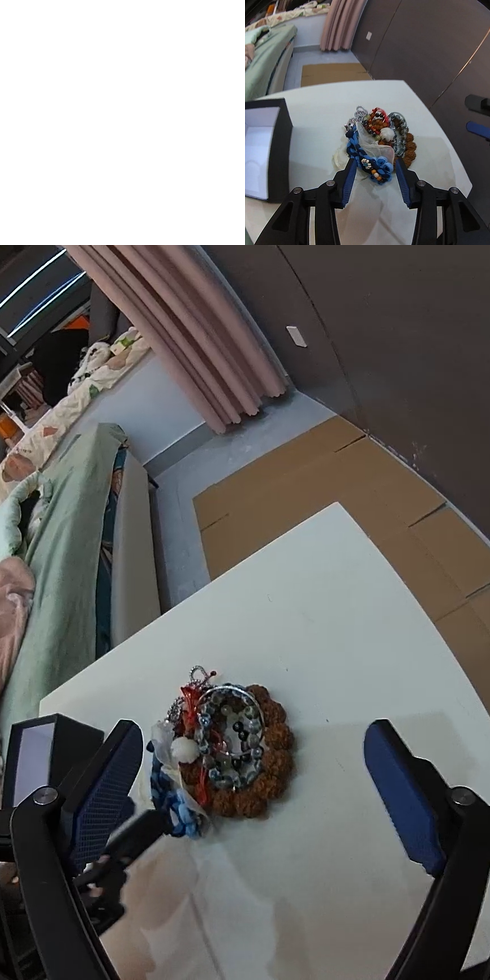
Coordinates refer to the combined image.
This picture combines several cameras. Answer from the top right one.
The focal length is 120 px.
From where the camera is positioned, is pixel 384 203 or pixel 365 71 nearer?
pixel 384 203

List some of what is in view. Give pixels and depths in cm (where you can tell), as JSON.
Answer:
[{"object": "brown knobbly bead ring", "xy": [410, 149]}, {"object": "sheer white pouch", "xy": [374, 145], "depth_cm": 14.2}, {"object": "blue braided bracelet", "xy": [366, 160]}, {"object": "silver chain", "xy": [361, 113]}, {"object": "grey-bead bracelet", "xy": [398, 131]}]

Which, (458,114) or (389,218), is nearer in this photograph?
(389,218)

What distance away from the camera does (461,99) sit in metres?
0.423

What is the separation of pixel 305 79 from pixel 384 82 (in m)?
0.866

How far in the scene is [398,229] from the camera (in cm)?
10.3

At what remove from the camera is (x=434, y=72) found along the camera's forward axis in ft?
1.755

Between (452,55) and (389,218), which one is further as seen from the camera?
(452,55)

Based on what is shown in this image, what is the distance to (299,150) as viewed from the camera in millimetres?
137

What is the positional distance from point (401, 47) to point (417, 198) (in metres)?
0.899

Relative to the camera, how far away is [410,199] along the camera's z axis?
0.190 ft

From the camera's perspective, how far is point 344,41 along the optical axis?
1.248 meters

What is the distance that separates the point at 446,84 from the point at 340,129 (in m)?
0.592

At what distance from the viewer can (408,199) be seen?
0.200 feet

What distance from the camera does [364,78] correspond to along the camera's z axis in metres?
1.072

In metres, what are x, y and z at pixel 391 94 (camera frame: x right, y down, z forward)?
(0.056, -0.066, 0.266)

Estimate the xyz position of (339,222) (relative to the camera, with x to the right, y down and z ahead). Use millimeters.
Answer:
(-37, 117, 96)

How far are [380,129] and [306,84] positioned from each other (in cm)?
91.5
